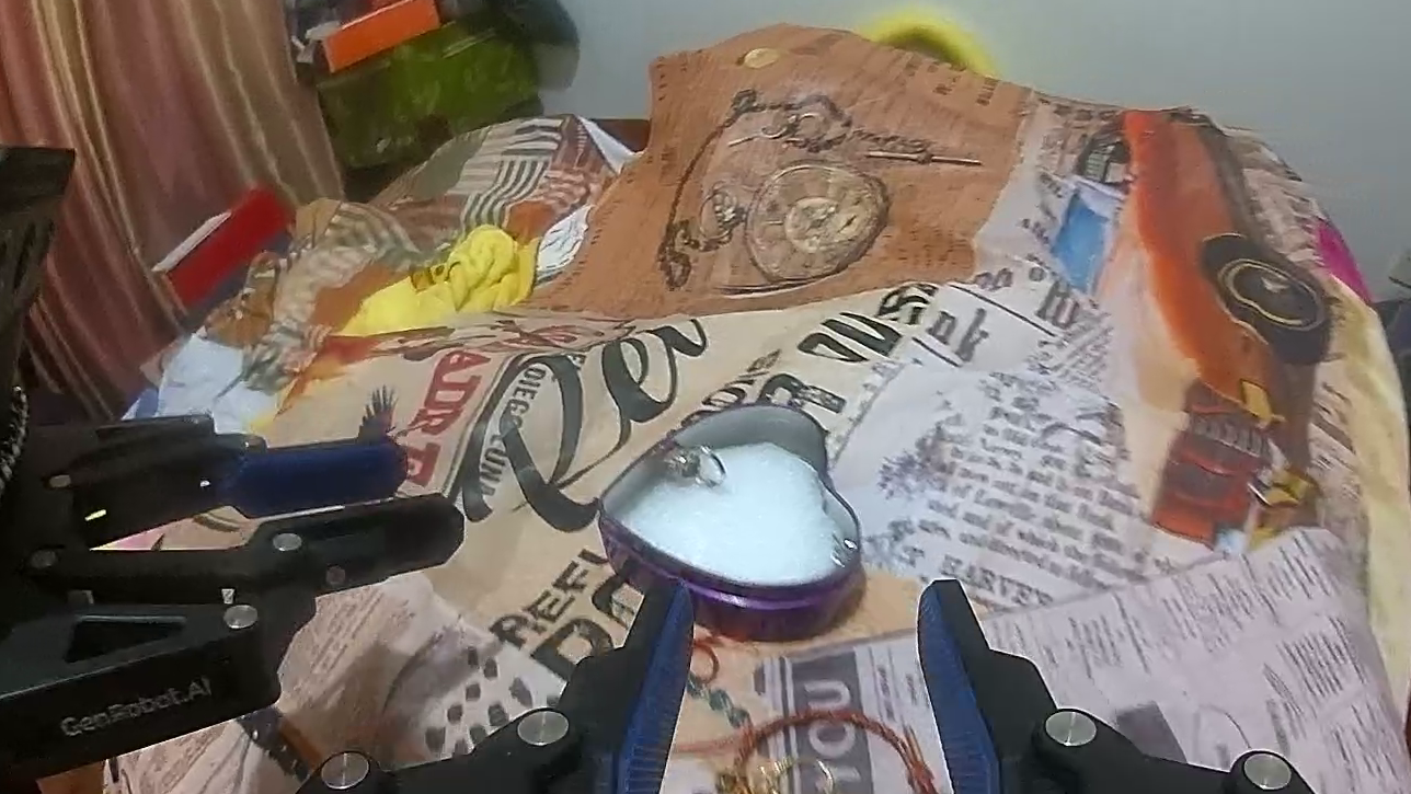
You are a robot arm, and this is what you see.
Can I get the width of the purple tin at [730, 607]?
9.3 cm
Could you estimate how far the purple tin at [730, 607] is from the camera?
23.3 cm
